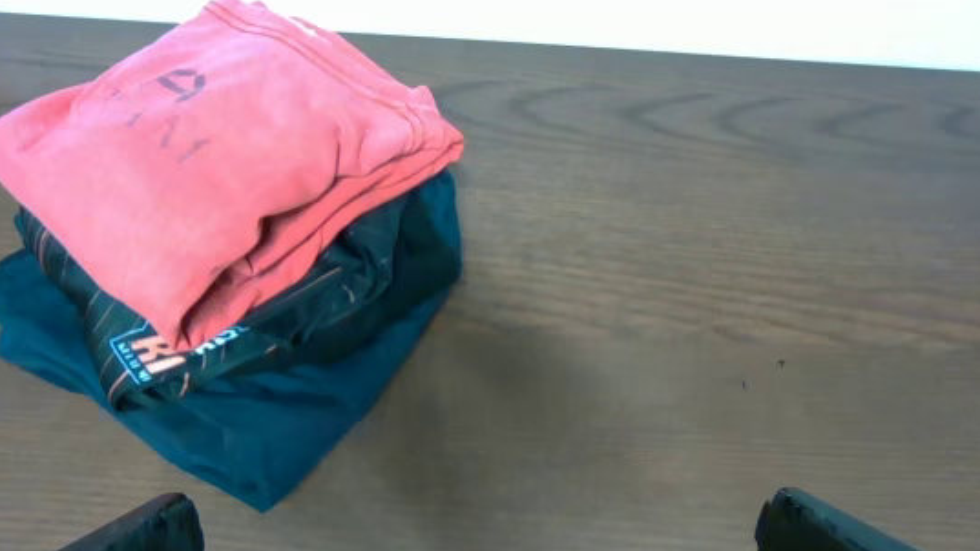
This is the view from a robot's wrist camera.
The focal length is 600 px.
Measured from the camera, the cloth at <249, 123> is 32.5 centimeters away.
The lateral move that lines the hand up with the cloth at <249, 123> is 12.8 centimeters to the left.
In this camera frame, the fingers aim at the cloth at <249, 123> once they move up.
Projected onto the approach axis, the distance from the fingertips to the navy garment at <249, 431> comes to 20.0 centimeters.
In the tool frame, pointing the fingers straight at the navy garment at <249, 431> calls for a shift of 13.2 centimeters to the left and 13.5 centimeters down.
